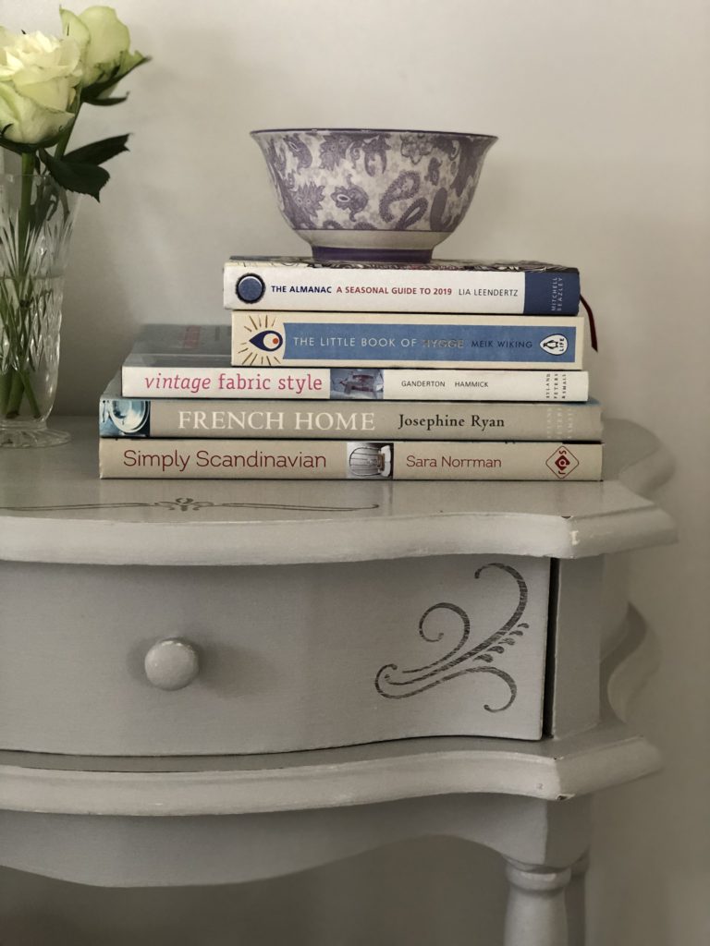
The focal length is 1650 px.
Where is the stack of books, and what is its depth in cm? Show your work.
Position in the image: (364, 378)
Opposite edges: (104, 396), (581, 362)
Size in pixels = sqrt((581 - 104)**2 + (396 - 362)**2) = 478 px
Actual size ~ 25.1 cm
Depth = focal length * actual size / size in pixels = 1650 * 25.1 / 478 = 86.6 cm
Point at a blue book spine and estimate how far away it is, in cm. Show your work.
Position in the image: (405, 341)
Opposite edges: (232, 338), (581, 344)
Size in pixels = sqrt((581 - 232)**2 + (344 - 338)**2) = 349 px
Actual size ~ 18.4 cm
Depth = focal length * actual size / size in pixels = 1650 * 18.4 / 349 = 87.0 cm
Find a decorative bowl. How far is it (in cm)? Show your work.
Position in the image: (373, 188)
Opposite edges: (275, 187), (473, 190)
Size in pixels = sqrt((473 - 275)**2 + (190 - 187)**2) = 198 px
Actual size ~ 11.1 cm
Depth = focal length * actual size / size in pixels = 1650 * 11.1 / 198 = 92.5 cm
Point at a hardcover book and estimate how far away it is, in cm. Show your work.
Position in the image: (348, 460)
Opposite edges: (99, 456), (598, 464)
Size in pixels = sqrt((598 - 99)**2 + (464 - 456)**2) = 499 px
Actual size ~ 26.2 cm
Depth = focal length * actual size / size in pixels = 1650 * 26.2 / 499 = 86.6 cm
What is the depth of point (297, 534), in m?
0.773
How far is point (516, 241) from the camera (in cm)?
112.6
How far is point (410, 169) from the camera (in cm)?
90.8
